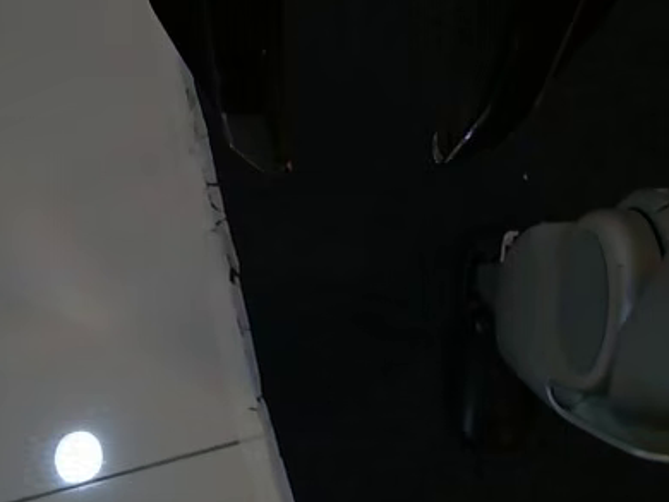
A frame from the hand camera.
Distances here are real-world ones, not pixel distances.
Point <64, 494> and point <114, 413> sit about 0.078 m from each other.
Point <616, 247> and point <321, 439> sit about 0.372 m from each other.
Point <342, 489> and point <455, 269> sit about 0.215 m from each other.
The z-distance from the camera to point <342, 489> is 0.572 m.
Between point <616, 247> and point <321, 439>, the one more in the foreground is point <616, 247>.
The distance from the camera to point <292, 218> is 0.632 m.
